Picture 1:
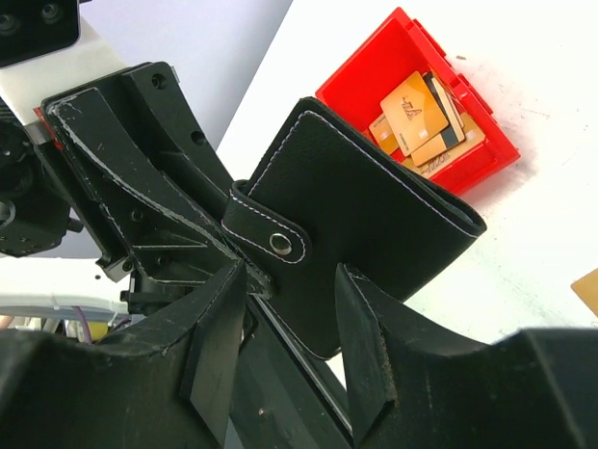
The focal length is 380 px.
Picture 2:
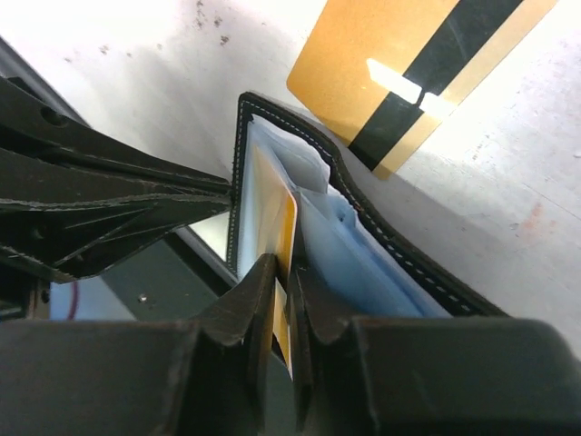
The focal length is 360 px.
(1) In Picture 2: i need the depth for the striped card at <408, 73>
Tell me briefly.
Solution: About 10.9 centimeters.
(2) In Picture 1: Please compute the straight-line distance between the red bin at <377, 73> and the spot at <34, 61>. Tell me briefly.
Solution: Roughly 32.5 centimeters.
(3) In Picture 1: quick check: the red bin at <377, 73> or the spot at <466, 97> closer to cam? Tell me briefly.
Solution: Should be the spot at <466, 97>.
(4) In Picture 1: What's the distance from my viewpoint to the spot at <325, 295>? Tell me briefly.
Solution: 15.5 centimeters.
